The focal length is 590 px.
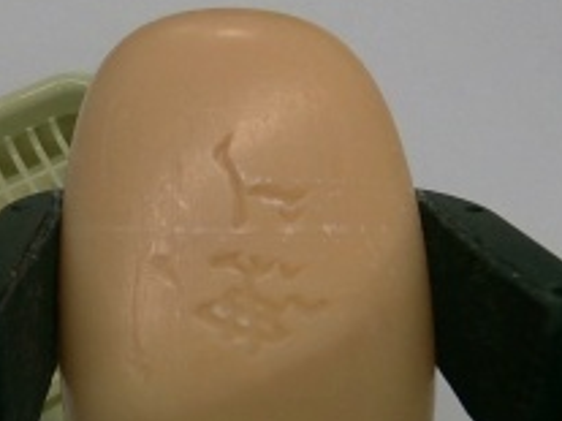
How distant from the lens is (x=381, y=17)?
11.62 inches

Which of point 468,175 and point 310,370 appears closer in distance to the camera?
point 310,370

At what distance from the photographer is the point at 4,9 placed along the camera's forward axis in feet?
0.840

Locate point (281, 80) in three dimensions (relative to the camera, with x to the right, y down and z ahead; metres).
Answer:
(0.000, -0.019, 0.087)

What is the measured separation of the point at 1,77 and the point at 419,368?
0.724 ft

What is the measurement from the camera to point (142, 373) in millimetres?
73

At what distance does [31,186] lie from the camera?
199 millimetres

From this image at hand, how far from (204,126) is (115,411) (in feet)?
0.130

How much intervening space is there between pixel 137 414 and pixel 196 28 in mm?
57

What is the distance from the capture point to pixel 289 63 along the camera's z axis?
0.089 metres

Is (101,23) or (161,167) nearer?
(161,167)

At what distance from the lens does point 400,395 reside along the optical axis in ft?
0.267

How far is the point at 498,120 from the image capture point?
0.275 meters

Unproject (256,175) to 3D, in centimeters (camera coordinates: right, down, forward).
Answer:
(-0.4, -0.5, 8.0)

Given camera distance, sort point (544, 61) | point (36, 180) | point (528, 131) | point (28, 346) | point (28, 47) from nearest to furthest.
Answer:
point (28, 346), point (36, 180), point (28, 47), point (528, 131), point (544, 61)

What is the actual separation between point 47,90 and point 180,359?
0.160m

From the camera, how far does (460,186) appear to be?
0.835ft

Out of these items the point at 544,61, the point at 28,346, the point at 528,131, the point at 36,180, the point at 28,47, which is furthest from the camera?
the point at 544,61

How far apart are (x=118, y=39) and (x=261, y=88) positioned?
198mm

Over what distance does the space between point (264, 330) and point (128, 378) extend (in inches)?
0.72

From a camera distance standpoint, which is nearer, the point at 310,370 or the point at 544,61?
the point at 310,370

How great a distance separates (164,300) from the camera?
0.245ft

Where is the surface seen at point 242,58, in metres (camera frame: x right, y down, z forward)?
(-0.006, -0.022, 0.087)
